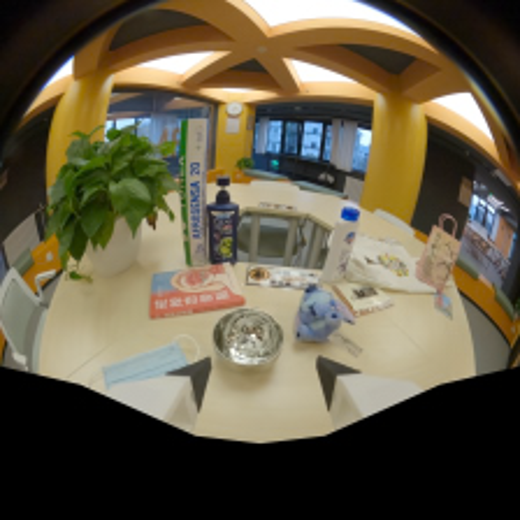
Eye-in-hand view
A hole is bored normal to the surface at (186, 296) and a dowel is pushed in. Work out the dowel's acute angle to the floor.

Approx. 89 deg.

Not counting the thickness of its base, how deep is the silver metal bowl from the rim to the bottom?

Approx. 0.05 metres.

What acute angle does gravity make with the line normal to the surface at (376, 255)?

Approx. 1 deg.

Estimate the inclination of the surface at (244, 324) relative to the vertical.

Approx. 37 deg.

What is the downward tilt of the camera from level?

Approx. 32 deg.

